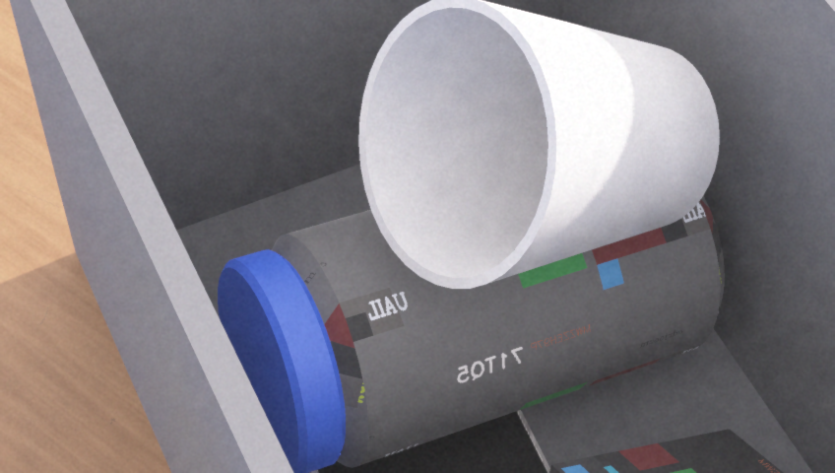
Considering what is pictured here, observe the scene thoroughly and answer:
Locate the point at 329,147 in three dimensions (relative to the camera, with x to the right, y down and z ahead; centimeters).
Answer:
(-3.2, -3.3, 59.2)

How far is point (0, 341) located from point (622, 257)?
0.221m

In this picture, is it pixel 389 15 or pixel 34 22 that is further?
pixel 389 15

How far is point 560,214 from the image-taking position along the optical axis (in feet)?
1.363

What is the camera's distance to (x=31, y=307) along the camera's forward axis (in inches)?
22.49

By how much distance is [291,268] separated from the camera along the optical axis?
476 millimetres

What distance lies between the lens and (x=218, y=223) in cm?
59.1

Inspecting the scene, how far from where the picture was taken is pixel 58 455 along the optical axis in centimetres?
53.7

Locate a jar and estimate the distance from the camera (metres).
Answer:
(444, 353), 0.475 metres

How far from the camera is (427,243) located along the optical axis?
1.500 feet

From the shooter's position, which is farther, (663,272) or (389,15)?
(389,15)

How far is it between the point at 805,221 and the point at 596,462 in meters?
0.095

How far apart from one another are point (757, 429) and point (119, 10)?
0.251 m

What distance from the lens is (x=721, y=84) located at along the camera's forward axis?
0.501m

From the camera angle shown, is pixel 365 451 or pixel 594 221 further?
pixel 365 451

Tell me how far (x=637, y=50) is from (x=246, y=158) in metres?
0.174

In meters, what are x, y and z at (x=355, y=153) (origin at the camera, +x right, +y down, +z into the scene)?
(-0.023, -0.031, 0.602)

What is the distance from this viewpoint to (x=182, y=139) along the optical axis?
1.809 feet
